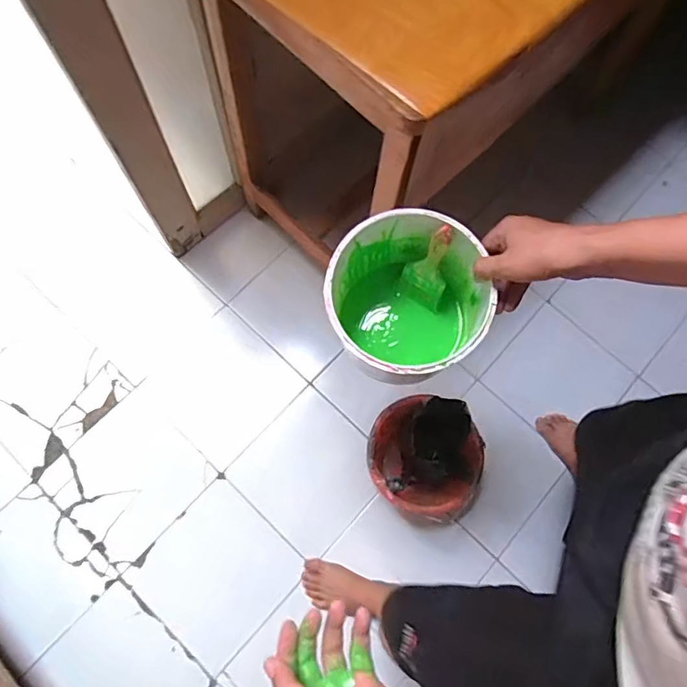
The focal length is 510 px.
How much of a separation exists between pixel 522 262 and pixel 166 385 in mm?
1020

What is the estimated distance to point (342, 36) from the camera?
61.7 cm

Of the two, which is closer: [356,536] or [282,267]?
[356,536]

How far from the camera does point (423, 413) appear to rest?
1058mm

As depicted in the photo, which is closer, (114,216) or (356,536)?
(356,536)

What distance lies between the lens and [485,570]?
118.5 centimetres

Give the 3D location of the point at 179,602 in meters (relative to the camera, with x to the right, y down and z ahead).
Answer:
(-0.366, 0.576, 1.134)

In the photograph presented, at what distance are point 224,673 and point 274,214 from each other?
1057mm

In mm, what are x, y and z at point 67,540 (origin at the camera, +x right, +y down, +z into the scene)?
(-628, 449, 1158)

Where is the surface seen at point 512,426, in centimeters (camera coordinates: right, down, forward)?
(42.8, 21.0, 129.2)

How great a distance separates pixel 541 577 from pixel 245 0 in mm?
1259

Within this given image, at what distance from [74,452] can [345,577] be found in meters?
0.708

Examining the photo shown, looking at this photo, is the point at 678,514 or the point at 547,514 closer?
the point at 678,514

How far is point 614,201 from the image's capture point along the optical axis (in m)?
1.576

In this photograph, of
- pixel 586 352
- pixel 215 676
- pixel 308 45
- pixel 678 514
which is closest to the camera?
pixel 678 514

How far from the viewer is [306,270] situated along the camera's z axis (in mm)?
1331

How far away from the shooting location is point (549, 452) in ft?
4.154

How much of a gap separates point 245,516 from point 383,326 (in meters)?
0.694

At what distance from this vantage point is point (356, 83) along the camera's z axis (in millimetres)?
624

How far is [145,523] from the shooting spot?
118.1cm

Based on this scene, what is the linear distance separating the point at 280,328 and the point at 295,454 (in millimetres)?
322

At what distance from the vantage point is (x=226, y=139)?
1.178 metres

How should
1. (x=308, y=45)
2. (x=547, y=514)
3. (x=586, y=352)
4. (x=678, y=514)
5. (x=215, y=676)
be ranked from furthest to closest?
(x=586, y=352), (x=547, y=514), (x=215, y=676), (x=308, y=45), (x=678, y=514)
